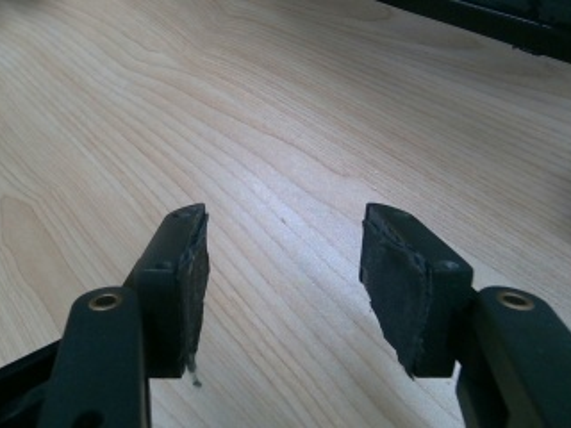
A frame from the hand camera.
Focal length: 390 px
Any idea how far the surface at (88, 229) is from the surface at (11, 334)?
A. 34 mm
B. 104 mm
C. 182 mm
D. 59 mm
D
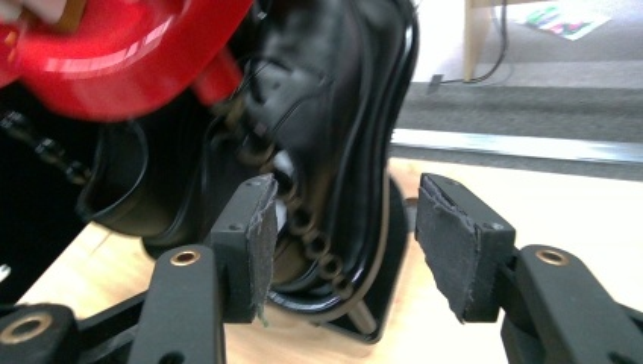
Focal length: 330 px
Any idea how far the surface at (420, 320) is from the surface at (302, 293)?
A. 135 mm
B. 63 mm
A
